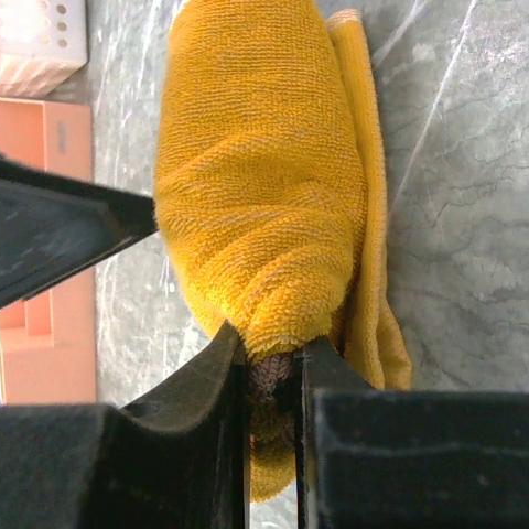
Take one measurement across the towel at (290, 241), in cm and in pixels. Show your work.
Real size: about 6.4 cm
Endpoints: (169, 257), (385, 230)
Size in the image = sqrt((385 - 169)^2 + (257 - 230)^2) = 218 px
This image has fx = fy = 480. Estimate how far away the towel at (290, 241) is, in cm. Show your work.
Depth = focal length * real size / size in the image = 480 * 6.4 / 218 = 14.1 cm
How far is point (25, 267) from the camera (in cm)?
12.6
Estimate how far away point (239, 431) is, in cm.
9.4
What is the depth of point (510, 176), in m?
0.122
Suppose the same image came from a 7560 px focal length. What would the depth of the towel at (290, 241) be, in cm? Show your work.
Depth = focal length * real size / size in the image = 7560 * 6.4 / 218 = 221.9 cm
